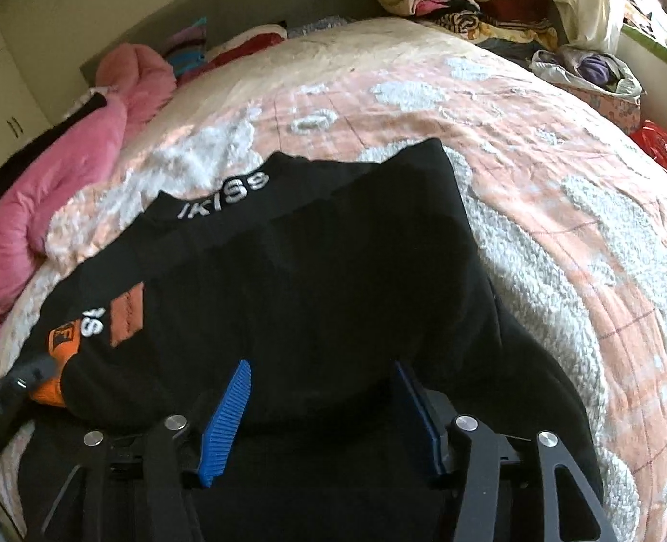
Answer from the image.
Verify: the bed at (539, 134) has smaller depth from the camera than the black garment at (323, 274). No.
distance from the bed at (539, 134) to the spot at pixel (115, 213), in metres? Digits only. 0.544
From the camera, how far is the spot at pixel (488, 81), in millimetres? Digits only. 332
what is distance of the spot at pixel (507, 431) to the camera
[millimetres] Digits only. 92
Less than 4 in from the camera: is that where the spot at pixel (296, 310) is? No.
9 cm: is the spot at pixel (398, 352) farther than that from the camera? Yes.
